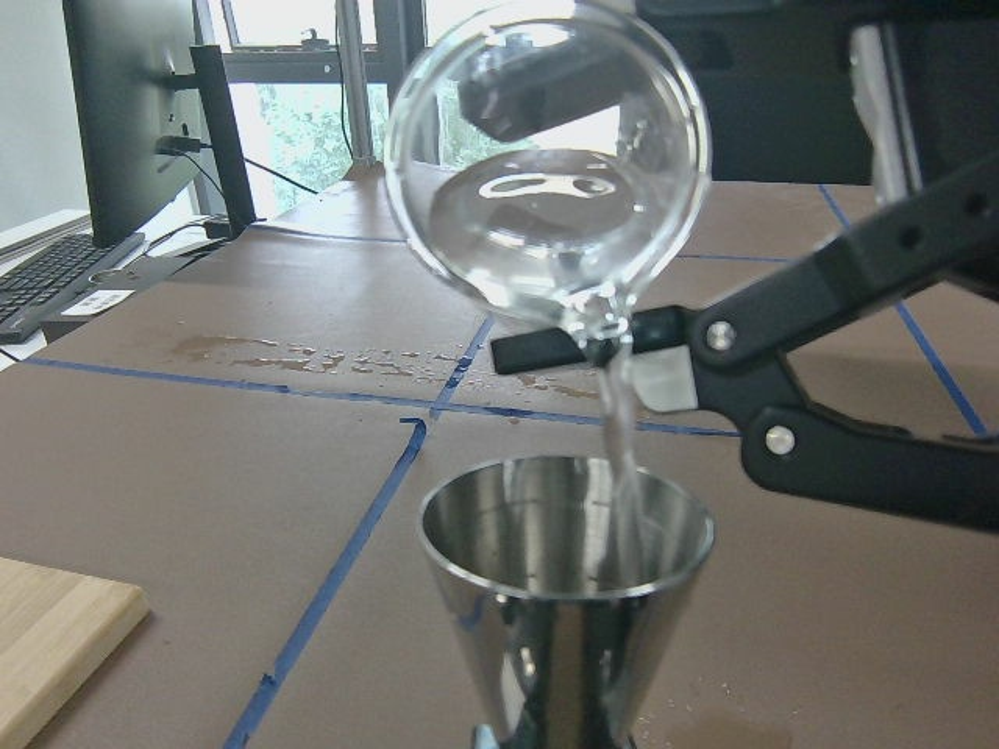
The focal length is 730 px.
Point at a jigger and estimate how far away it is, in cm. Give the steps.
Position in the image: (564, 643)
Edges: (445, 602), (682, 602)
Apparent size = 682 - 445 = 237 px
True size ≈ 5.1 cm
Depth = focal length · true size / apparent size = 730 · 5.1 / 237 = 15.7 cm
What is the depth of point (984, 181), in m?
0.104
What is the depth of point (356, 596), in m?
0.395
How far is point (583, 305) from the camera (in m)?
0.128
